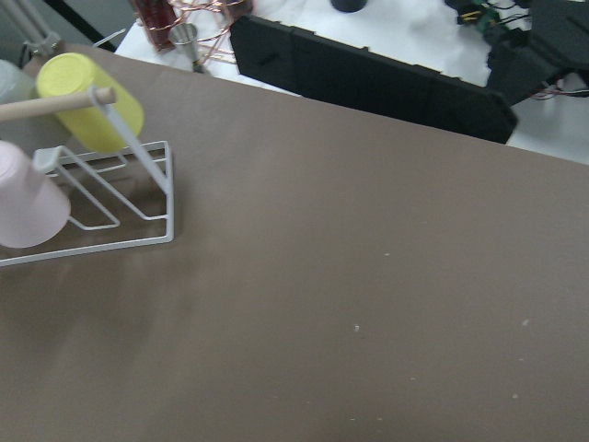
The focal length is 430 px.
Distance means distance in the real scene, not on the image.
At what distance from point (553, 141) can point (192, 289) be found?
541mm

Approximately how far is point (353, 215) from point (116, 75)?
38.8cm

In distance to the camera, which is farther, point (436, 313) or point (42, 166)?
point (436, 313)

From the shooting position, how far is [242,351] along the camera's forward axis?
0.432 meters

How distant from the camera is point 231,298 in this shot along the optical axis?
45.5cm

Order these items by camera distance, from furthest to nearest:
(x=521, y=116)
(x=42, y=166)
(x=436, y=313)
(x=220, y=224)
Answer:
1. (x=521, y=116)
2. (x=220, y=224)
3. (x=436, y=313)
4. (x=42, y=166)

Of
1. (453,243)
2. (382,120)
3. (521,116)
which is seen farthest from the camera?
(521,116)

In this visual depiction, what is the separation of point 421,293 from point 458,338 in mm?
55

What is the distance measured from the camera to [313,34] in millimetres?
534

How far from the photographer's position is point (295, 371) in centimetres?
42.0

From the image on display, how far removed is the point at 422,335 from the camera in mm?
424

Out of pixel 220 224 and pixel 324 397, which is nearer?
pixel 324 397

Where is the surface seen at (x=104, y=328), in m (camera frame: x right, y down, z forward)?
(-0.202, 0.111, 0.453)

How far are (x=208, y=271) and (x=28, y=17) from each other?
16.64 inches

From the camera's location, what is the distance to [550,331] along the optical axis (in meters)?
0.416

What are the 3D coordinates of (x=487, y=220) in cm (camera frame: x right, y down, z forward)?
(21.0, -0.3, 46.7)

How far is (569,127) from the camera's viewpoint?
0.624 meters

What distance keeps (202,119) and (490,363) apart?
1.420 ft

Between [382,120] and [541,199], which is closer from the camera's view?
[541,199]

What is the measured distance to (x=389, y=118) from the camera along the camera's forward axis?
534mm

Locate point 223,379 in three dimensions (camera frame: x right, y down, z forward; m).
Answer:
(-0.071, 0.154, 0.422)

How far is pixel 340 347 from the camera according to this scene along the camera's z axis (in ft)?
1.398

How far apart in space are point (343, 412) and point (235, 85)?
16.50 inches
